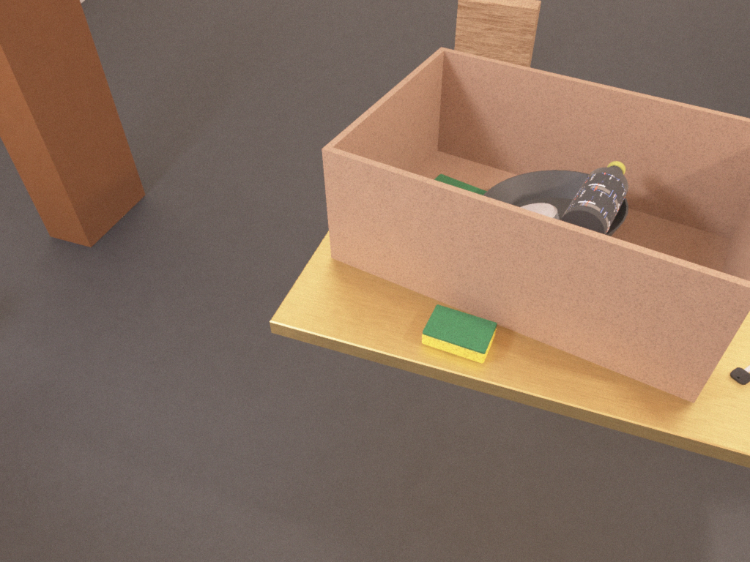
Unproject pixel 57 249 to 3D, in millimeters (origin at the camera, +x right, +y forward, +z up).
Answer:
(-1060, 2075, 106)

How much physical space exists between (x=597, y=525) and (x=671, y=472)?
24.3cm

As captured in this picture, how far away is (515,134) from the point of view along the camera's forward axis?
3.901 feet

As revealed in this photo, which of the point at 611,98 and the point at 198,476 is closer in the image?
the point at 611,98

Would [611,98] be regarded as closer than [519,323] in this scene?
No

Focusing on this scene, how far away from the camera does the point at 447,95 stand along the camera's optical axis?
121.4 cm

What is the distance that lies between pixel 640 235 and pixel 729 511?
744mm

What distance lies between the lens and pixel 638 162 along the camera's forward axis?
1.096m

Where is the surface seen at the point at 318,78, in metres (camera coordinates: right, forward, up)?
(-0.266, 2.916, 0.951)

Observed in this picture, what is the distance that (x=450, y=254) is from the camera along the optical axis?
0.923 meters

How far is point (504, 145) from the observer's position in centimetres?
121.7

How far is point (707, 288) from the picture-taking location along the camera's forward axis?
0.736 meters

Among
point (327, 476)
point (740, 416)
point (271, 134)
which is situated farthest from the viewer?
point (271, 134)

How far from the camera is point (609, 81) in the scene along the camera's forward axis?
9.366ft

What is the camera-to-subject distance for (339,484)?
1.459 metres

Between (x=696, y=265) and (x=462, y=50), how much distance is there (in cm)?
241.3

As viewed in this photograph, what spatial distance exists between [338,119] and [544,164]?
1.597 meters
